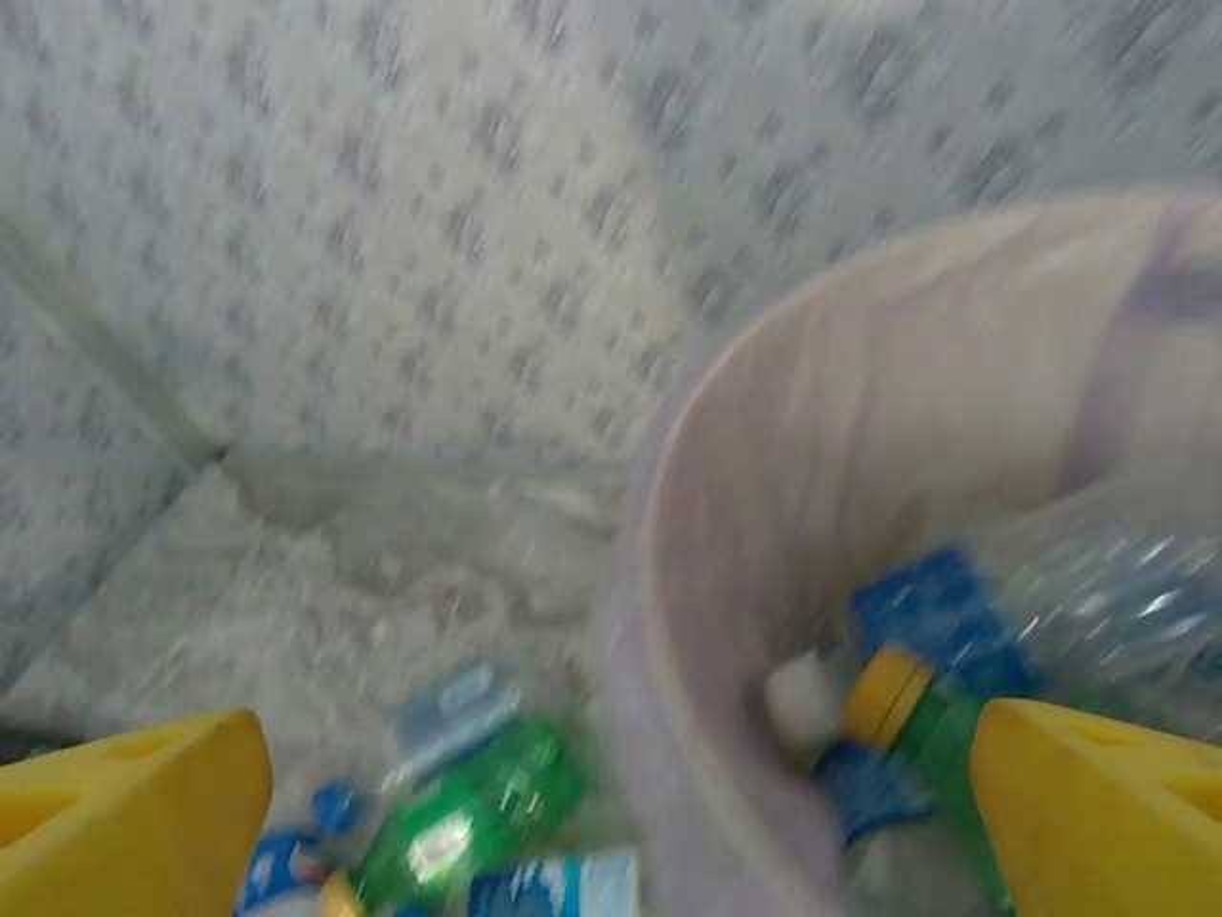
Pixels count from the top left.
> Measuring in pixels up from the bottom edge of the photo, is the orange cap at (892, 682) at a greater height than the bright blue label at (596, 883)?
yes
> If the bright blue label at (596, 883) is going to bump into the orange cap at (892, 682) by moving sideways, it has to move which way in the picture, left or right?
right
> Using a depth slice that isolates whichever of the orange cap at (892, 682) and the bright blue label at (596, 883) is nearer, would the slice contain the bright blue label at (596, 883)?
no
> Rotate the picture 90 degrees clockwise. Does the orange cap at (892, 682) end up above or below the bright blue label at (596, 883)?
below
